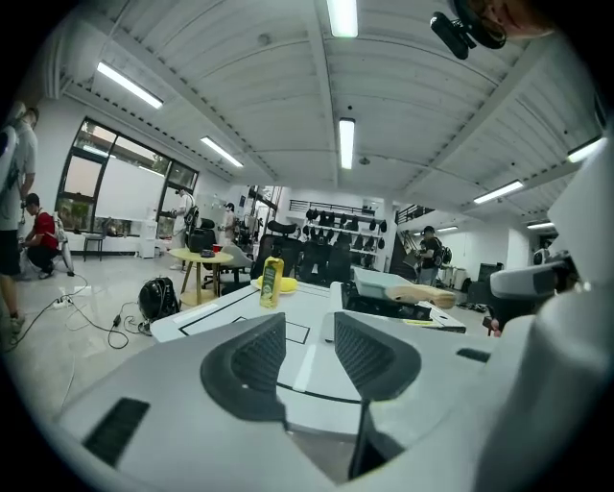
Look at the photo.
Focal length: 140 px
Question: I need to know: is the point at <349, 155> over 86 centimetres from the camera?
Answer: yep

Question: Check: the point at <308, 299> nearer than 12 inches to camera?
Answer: nope

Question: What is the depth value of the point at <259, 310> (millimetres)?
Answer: 355 millimetres or so.

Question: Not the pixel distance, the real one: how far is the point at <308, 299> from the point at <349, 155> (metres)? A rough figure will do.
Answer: Around 2.35 metres, point to point.

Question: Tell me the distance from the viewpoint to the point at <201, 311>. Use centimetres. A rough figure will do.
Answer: It's about 27 centimetres away.

